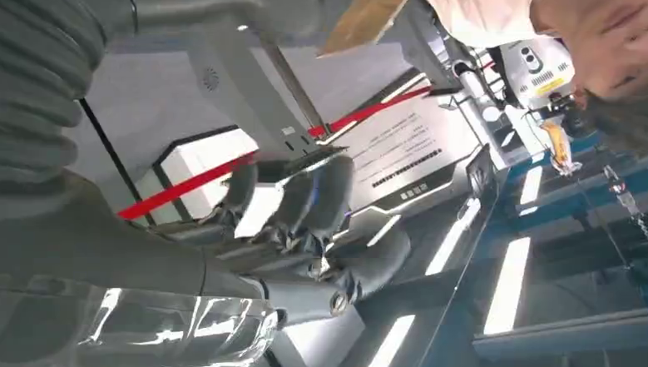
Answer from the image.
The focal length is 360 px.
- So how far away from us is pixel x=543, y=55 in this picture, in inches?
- 65.2 in
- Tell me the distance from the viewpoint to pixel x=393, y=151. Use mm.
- 7522 mm
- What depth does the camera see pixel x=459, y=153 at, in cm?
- 718.6 cm
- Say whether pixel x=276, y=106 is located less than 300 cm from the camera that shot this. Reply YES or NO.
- YES
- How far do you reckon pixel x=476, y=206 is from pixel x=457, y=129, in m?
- 2.679 m
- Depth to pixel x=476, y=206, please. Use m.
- 4.883 m
